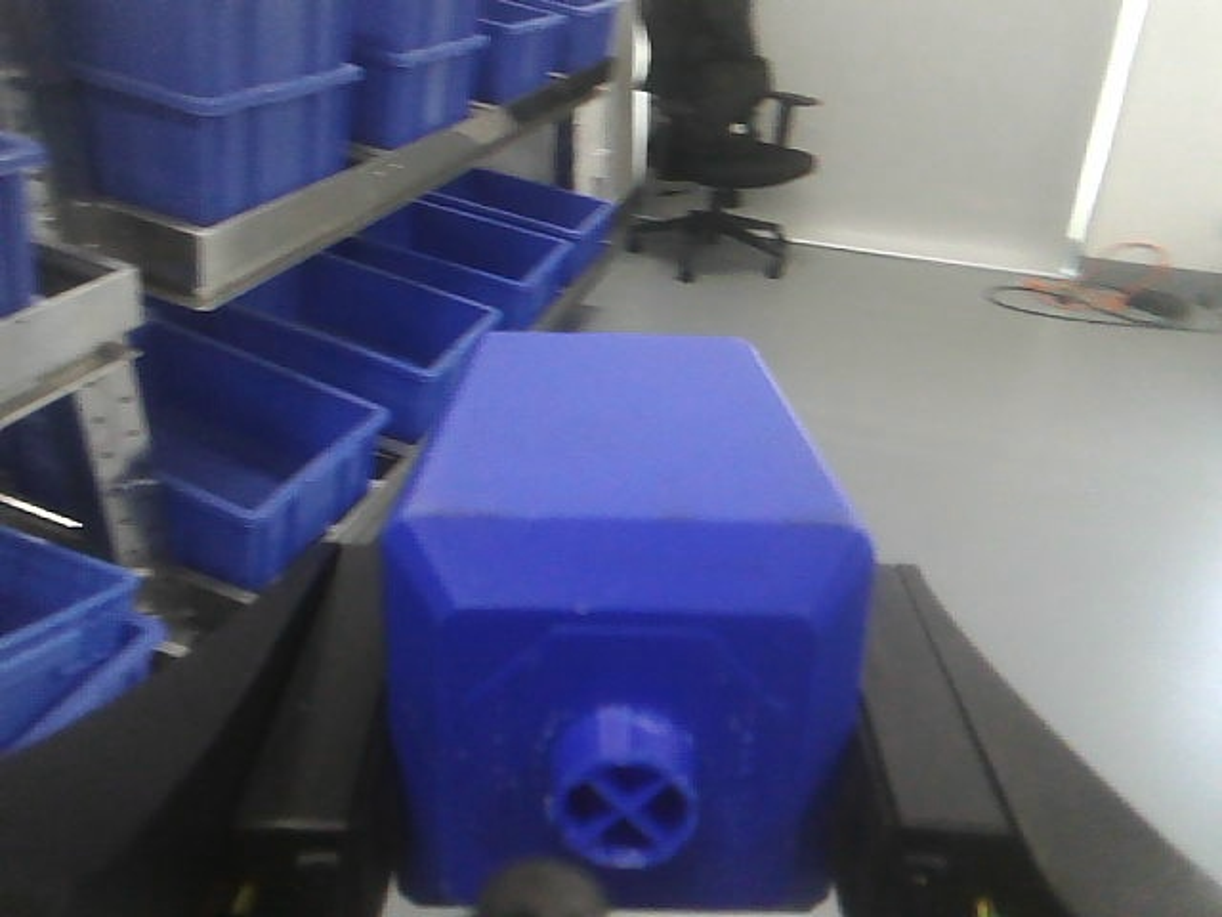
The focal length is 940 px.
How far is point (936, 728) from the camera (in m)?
0.09
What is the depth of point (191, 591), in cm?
117.3
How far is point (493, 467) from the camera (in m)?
0.10
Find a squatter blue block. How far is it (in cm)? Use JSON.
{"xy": [621, 478], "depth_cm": 9.5}
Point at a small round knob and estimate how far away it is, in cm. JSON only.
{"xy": [621, 803], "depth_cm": 8.3}
